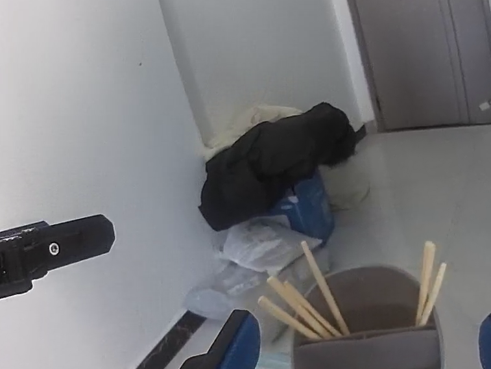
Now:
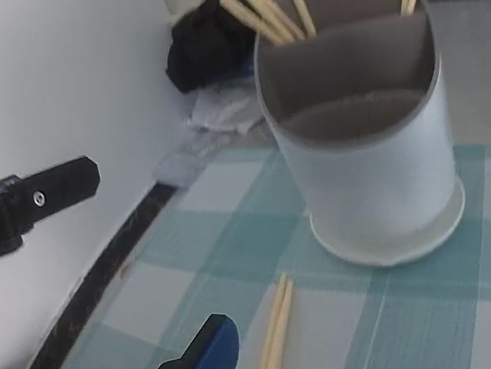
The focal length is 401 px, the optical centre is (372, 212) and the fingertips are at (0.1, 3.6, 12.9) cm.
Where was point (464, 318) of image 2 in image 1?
out of view
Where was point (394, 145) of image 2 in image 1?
out of view
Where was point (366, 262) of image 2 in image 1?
out of view
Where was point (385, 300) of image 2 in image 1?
out of view
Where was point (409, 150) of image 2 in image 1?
out of view
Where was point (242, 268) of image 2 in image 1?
out of view
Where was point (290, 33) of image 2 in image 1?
[321, 326]
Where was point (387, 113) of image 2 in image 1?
out of view
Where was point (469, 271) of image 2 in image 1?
out of view
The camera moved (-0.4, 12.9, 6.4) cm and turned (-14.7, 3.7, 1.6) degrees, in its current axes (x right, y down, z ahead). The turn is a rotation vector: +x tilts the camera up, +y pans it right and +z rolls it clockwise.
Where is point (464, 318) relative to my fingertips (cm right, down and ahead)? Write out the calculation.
Match in image 1: out of view, so can't triangulate
Depth by eye ≈ 23.0 cm
Right of the camera ≈ 5.5 cm
Down from the camera ≈ 6.3 cm
Offset = (right, down, depth) - fingertips = (5.5, 6.3, 23.0) - (0.1, 3.6, 12.9) = (5.4, 2.7, 10.1) cm
If I closed now, would that point be between the fingertips? no
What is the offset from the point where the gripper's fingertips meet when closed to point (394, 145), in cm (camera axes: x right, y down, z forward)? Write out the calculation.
Match in image 1: out of view, so can't triangulate
Depth by eye ≈ 20.4 cm
Right of the camera = (x - centre x) × depth / focal length = (394 - 372) × 20.4 / 401 = 1.1 cm
Down from the camera = (y - centre y) × depth / focal length = (145 - 212) × 20.4 / 401 = -3.4 cm
Offset = (right, down, depth) - fingertips = (1.1, -3.4, 20.4) - (0.1, 3.6, 12.9) = (1.0, -7.0, 7.5) cm
If I closed now, would that point be between the fingertips? no
